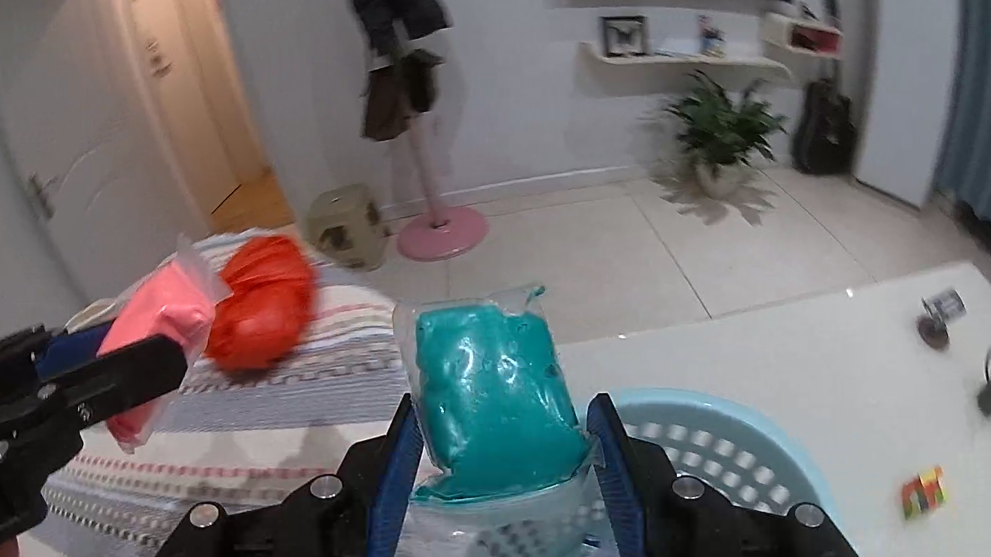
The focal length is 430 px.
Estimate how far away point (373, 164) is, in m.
1.70
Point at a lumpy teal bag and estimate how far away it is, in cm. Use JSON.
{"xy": [496, 415], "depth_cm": 9.7}
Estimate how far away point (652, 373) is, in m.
0.60
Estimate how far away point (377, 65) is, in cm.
122.7
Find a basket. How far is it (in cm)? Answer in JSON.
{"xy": [723, 442], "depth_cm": 28.6}
